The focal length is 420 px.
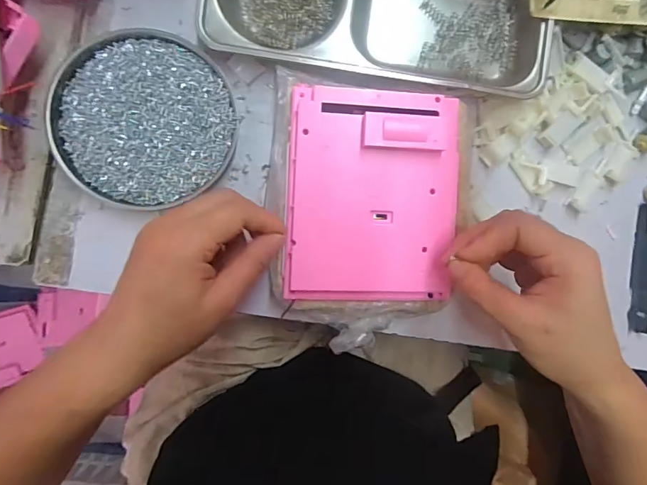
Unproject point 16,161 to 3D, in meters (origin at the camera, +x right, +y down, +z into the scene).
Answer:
(-0.233, -0.065, 0.352)

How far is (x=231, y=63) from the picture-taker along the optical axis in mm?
349

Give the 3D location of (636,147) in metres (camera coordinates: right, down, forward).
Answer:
(0.296, -0.090, 0.361)

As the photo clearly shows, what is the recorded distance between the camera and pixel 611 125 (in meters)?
0.359

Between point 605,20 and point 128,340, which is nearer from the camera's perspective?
point 128,340

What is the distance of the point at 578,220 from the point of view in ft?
1.229

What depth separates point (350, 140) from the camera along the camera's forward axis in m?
0.303

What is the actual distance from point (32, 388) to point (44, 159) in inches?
6.79

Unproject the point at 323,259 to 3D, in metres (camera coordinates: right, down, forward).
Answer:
(0.002, 0.011, 0.323)

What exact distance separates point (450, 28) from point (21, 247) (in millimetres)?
393

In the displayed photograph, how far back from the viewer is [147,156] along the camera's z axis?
33.4cm

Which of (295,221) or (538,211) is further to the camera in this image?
(538,211)

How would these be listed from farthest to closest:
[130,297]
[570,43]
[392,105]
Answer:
[570,43]
[392,105]
[130,297]

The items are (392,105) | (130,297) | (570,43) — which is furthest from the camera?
(570,43)

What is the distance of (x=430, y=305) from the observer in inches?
13.65

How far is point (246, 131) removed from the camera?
36.1 cm

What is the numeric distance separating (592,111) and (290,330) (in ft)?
1.159

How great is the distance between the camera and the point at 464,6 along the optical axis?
343 mm

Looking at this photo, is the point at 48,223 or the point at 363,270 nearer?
the point at 363,270

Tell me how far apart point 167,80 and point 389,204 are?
0.648 feet

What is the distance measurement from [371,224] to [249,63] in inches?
6.79

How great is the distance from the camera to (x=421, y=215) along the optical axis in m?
0.313

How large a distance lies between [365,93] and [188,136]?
0.144m
